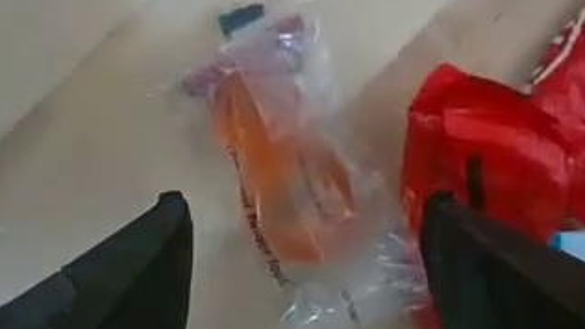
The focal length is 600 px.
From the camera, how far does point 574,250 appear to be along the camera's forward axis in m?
0.148

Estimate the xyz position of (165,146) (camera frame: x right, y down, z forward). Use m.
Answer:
(-0.025, -0.004, 0.117)

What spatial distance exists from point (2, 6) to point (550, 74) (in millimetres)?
113

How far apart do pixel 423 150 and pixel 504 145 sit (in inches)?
0.60

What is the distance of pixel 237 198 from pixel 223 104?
2.1 cm

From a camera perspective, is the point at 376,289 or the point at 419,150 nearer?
the point at 419,150

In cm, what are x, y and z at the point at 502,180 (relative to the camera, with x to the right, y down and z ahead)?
(4.0, 0.3, 11.9)

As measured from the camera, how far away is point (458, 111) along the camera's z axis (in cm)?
11.5

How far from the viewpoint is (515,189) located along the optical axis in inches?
4.73

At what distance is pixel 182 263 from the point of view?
0.318ft

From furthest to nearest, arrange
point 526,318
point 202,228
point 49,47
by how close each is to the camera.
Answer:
point 202,228
point 49,47
point 526,318

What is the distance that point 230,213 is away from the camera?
126 mm

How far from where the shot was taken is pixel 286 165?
0.400 feet

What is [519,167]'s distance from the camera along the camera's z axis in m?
0.118

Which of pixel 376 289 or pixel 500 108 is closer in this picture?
pixel 500 108

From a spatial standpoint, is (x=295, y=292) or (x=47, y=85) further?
(x=295, y=292)

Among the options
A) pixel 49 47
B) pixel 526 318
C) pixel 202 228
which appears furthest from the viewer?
pixel 202 228

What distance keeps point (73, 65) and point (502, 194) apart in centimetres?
8.6

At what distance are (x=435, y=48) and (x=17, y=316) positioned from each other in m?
0.102

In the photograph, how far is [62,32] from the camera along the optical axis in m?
0.104

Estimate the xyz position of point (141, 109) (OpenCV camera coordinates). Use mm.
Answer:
(-29, -11, 113)

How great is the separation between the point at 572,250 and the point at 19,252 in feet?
0.404

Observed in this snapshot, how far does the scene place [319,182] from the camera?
5.00 inches
